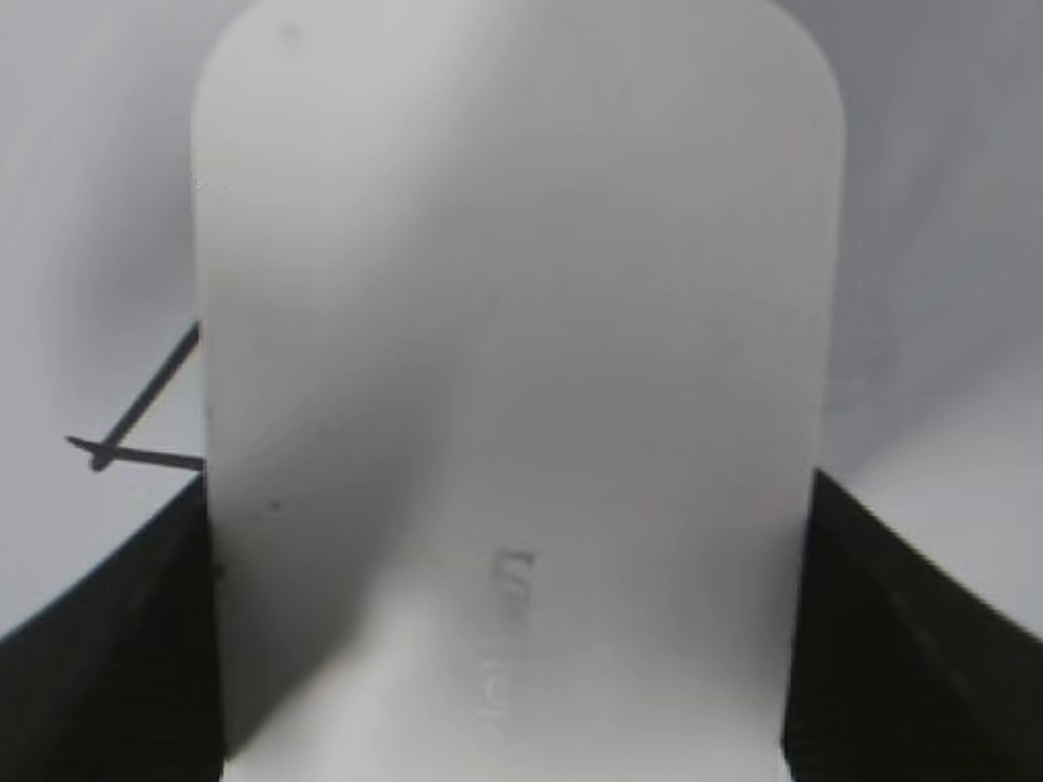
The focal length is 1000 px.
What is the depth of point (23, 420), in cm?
15.6
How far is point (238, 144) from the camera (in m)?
0.089
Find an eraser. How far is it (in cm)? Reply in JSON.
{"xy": [509, 381], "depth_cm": 9.2}
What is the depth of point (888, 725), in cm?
8.2
